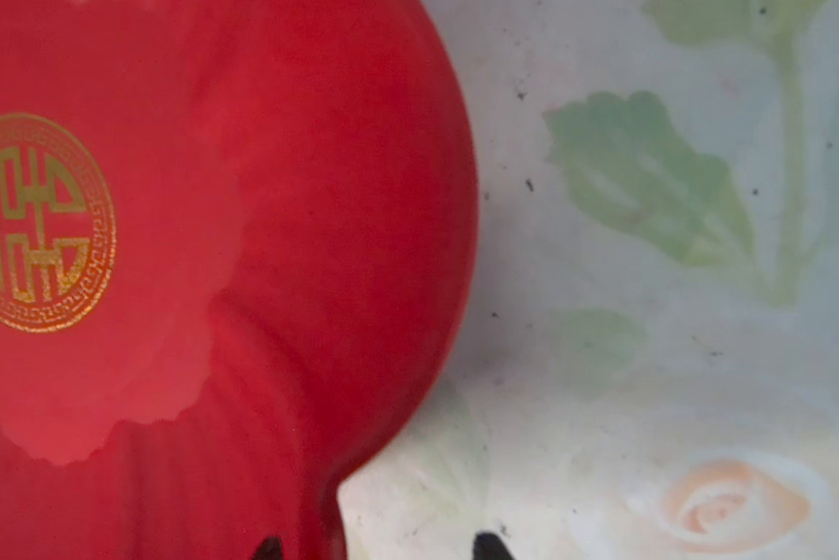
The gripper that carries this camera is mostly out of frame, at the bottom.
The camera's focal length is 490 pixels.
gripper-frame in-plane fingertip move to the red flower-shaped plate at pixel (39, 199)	Left by 0.090 m and up by 0.044 m.
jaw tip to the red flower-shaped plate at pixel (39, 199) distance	0.120 m.
